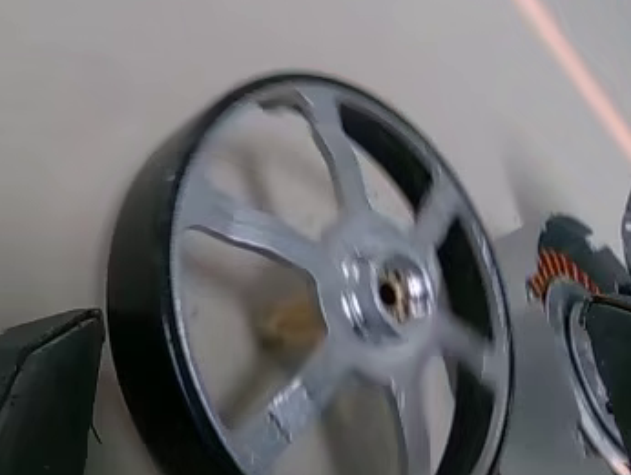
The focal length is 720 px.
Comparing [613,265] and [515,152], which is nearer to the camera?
[613,265]

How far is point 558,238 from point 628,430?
9.4 centimetres

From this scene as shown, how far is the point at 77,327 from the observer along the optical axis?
3.43 inches

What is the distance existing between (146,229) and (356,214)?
1.52 inches

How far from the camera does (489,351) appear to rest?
140 millimetres

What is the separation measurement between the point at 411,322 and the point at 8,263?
0.218 ft

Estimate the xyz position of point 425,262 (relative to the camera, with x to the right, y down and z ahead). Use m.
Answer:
(0.020, 0.005, 0.132)

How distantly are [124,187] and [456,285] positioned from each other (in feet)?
0.230

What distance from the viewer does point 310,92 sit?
0.440ft

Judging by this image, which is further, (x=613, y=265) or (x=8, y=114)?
(x=613, y=265)

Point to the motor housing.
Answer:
[309, 315]

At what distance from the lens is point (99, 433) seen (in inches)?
4.01

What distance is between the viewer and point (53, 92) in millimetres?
123

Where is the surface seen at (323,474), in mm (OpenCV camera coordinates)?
(1, 42, 128)

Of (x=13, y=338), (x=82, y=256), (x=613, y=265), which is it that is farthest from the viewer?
(x=613, y=265)

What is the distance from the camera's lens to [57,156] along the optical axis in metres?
0.117

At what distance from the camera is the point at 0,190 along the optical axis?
0.108 meters

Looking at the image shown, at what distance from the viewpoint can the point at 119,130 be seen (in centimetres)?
12.8
